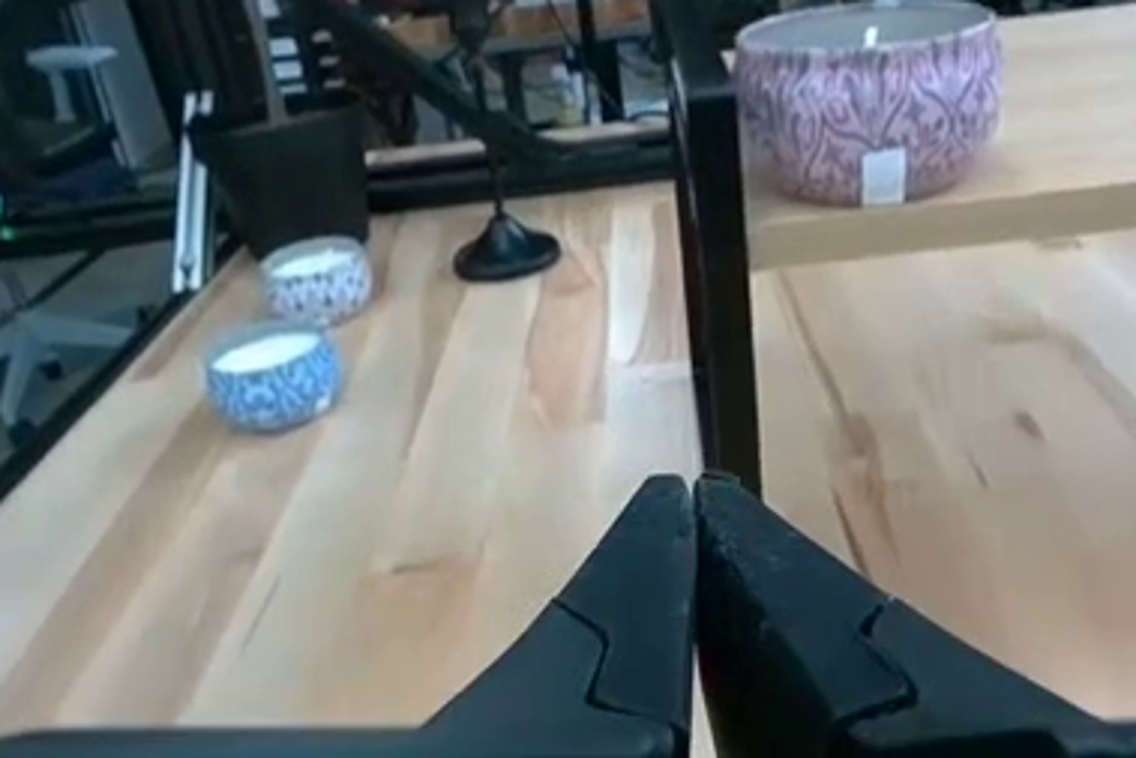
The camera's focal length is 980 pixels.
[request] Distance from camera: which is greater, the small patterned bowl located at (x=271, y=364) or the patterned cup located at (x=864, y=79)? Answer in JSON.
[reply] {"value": "small patterned bowl"}
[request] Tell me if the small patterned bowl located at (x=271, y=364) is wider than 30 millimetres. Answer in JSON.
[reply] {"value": true}
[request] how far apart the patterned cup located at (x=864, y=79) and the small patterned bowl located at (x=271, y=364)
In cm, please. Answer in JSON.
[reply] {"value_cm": 33.7}
